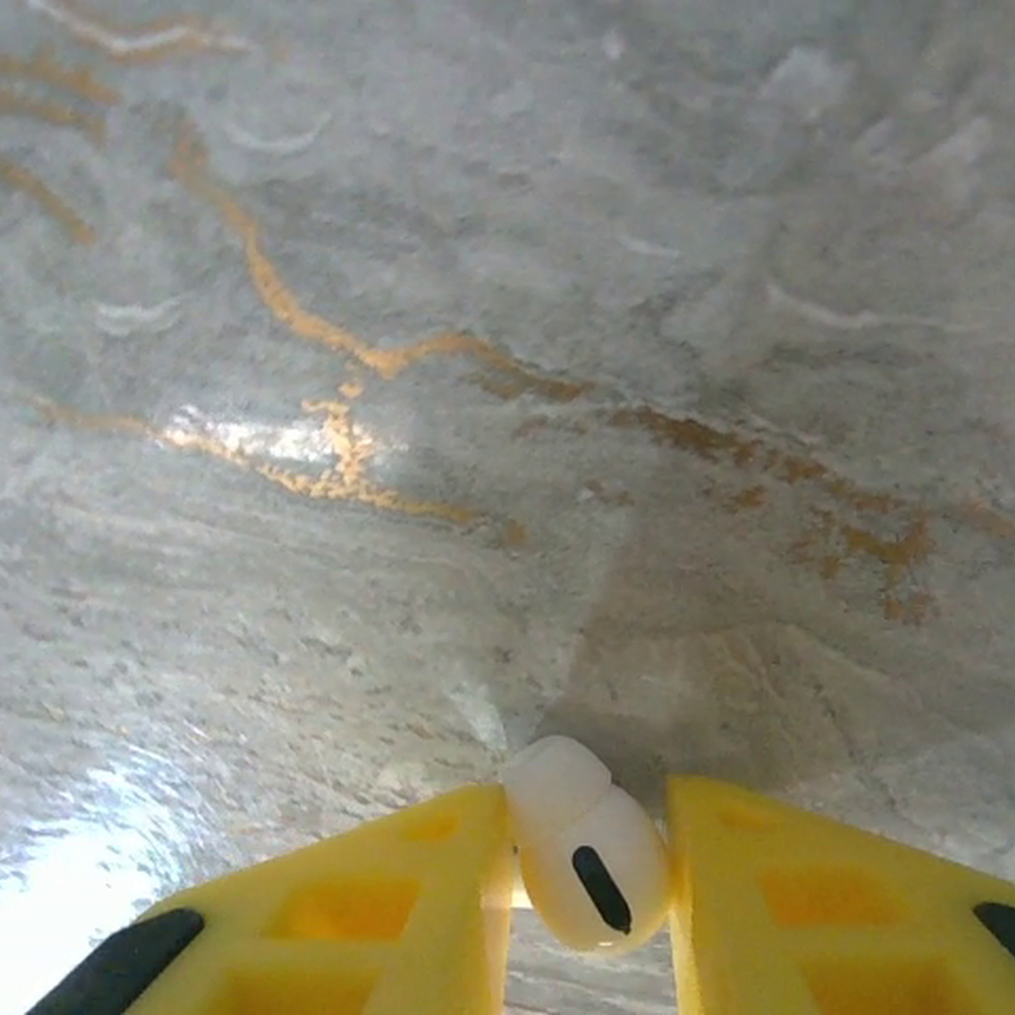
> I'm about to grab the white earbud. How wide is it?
1.5 centimetres or so.
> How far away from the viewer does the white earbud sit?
Maybe 8.5 centimetres.
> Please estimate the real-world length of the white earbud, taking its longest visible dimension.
I'd put the white earbud at 2.3 centimetres.
